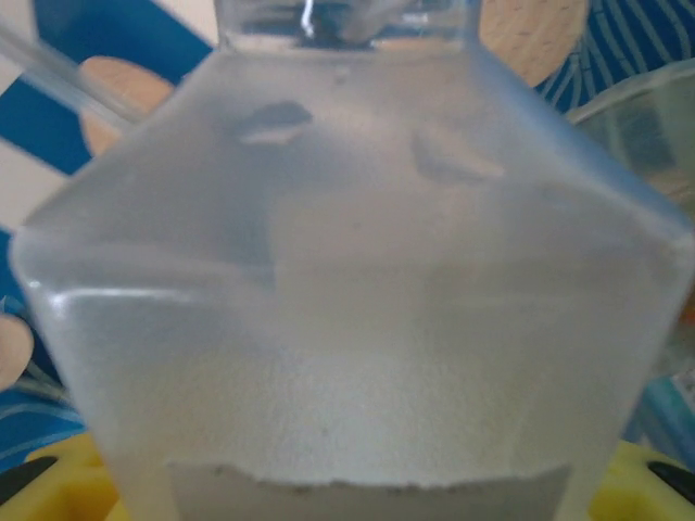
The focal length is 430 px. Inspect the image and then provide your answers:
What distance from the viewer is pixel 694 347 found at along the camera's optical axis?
255mm

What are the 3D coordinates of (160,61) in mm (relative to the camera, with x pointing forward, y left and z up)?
(536, 235, 253)

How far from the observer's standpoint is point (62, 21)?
0.542 m

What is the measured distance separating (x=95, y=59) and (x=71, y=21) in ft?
0.169

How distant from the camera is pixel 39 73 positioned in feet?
2.004

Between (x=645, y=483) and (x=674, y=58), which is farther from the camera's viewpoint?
(x=674, y=58)

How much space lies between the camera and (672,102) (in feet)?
0.793

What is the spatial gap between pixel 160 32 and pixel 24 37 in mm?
245

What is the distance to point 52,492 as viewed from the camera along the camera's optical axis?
0.183 ft

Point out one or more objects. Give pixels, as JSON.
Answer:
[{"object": "frosted bottle", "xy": [348, 304]}]

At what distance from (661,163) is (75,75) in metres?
0.722

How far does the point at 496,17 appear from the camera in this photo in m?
0.328

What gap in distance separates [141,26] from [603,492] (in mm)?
606

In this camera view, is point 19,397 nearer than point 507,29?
No

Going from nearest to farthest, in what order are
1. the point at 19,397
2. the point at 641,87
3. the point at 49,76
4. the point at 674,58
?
the point at 641,87 → the point at 674,58 → the point at 19,397 → the point at 49,76

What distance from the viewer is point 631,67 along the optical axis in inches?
12.63

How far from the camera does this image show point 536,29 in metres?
0.324

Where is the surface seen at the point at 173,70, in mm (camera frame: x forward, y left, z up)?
(537, 219, 242)
